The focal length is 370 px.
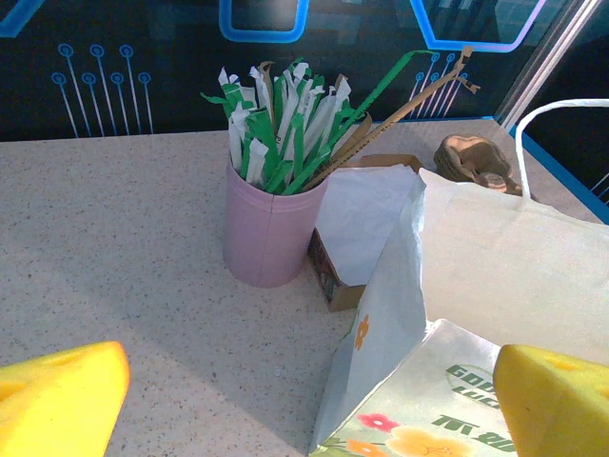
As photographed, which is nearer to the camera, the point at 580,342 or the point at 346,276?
the point at 580,342

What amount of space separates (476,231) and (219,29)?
0.475 m

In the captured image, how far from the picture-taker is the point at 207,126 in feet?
2.116

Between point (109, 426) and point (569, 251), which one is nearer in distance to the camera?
point (109, 426)

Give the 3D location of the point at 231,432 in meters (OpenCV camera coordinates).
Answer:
(-0.067, 0.190, 0.341)

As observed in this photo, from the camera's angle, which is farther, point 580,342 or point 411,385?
point 580,342

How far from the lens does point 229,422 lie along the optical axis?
1.134ft

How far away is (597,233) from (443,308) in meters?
0.123

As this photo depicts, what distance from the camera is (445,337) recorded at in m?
0.151

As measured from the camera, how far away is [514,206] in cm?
22.3

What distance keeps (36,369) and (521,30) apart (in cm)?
90.8

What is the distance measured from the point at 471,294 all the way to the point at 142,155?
49.3cm

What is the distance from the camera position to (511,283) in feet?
0.880

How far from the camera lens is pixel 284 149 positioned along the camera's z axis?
35.6 centimetres

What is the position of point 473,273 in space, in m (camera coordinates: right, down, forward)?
(0.125, 0.034, 0.272)

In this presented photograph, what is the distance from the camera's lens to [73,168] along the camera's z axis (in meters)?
0.519

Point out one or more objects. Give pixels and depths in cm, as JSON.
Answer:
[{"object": "bag", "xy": [476, 287], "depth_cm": 28.1}]

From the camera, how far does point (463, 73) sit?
75.5 cm
